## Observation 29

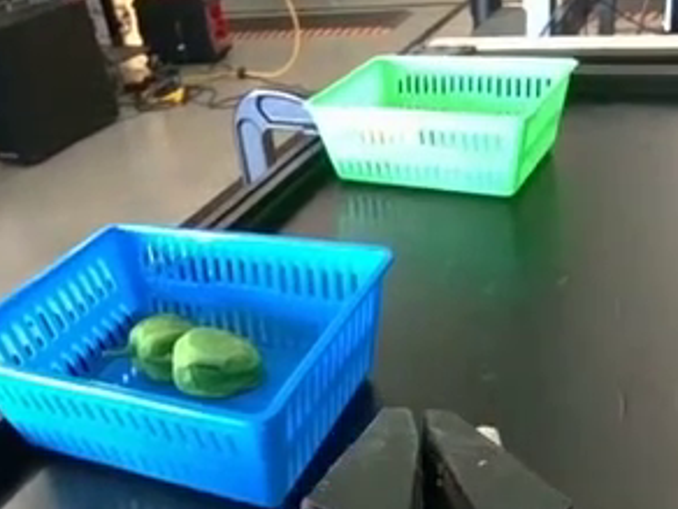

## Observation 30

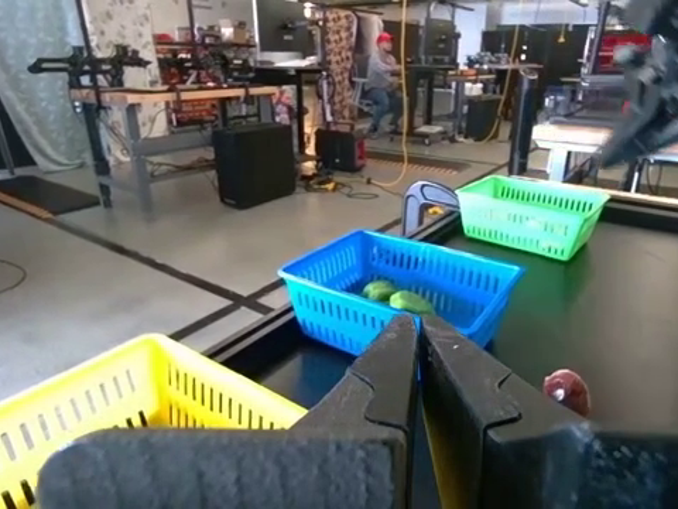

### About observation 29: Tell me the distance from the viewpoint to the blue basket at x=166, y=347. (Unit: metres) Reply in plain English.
Close to 0.334 m.

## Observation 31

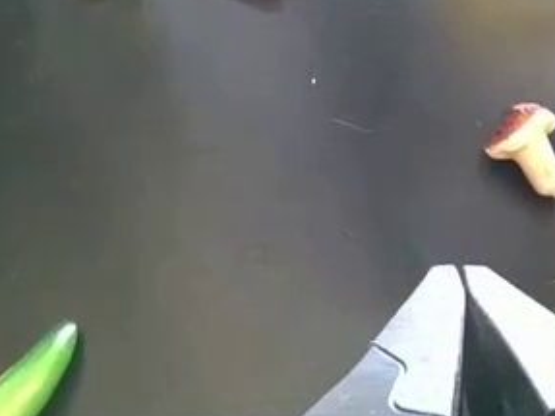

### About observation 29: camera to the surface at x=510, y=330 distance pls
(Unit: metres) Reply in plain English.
Depth: 0.346 m.

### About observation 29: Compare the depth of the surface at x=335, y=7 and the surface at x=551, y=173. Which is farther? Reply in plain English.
The surface at x=335, y=7 is deeper.

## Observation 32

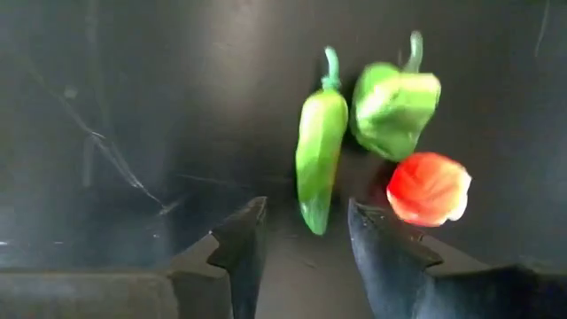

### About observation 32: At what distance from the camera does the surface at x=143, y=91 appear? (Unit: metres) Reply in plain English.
About 0.099 m from the camera.

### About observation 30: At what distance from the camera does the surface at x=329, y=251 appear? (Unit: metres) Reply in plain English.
Looks like 0.382 m.

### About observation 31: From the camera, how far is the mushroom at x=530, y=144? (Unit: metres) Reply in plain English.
0.218 m or so.

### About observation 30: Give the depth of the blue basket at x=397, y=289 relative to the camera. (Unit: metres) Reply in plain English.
0.380 m.

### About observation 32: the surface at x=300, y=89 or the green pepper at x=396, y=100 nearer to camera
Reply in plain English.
The green pepper at x=396, y=100 is closer to the camera.

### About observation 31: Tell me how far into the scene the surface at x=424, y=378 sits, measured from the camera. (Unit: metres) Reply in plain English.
0.065 m.

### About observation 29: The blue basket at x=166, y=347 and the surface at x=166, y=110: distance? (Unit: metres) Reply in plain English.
It comes to 3.620 m.

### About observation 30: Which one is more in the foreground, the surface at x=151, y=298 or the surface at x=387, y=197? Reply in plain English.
The surface at x=151, y=298 is the nearer one.

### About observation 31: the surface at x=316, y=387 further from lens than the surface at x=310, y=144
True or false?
False

